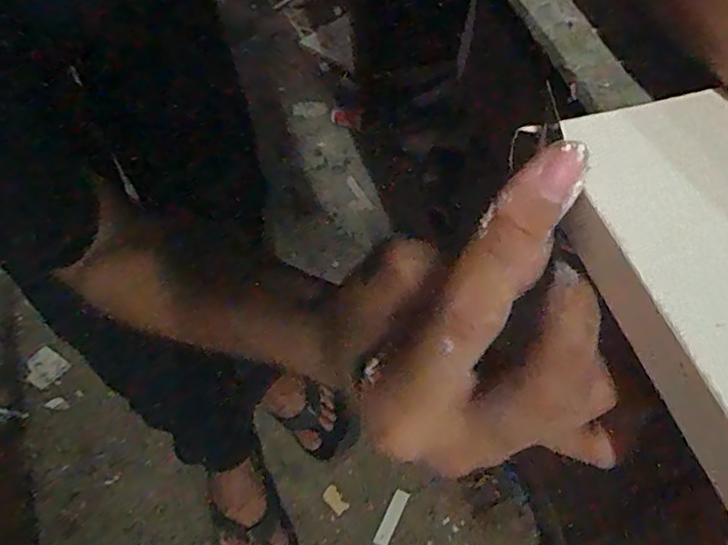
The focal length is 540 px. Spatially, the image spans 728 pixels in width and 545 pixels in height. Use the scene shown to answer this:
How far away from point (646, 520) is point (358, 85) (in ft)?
2.663

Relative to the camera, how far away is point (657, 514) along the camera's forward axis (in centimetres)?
77.6

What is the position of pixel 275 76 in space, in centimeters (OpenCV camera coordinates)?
(-4.3, -10.0, 28.6)

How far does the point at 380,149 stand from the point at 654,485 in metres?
0.786

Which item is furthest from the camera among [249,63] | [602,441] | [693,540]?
[693,540]

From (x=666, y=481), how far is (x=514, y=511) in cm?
24.8

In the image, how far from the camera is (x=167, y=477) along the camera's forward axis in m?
0.885

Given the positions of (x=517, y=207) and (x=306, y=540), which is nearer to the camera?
(x=517, y=207)

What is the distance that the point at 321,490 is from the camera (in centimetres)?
85.0

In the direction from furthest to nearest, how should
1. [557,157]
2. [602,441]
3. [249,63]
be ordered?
1. [249,63]
2. [602,441]
3. [557,157]

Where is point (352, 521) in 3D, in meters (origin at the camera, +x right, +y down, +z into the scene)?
(-0.015, 0.380, 0.829)

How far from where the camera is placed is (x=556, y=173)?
0.395 feet

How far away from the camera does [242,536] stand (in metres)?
0.785

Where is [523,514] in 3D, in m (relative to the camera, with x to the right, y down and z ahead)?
(0.248, 0.375, 0.805)

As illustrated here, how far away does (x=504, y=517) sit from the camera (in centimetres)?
80.7

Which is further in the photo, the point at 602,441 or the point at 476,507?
the point at 476,507

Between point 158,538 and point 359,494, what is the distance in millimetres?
289

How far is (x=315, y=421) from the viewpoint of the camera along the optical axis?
2.904 feet

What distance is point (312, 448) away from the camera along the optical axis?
2.846 ft

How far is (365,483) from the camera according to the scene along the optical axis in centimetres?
85.4

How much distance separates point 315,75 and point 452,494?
28.39 inches

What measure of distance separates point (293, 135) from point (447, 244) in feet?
0.326

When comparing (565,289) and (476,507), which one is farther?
(476,507)
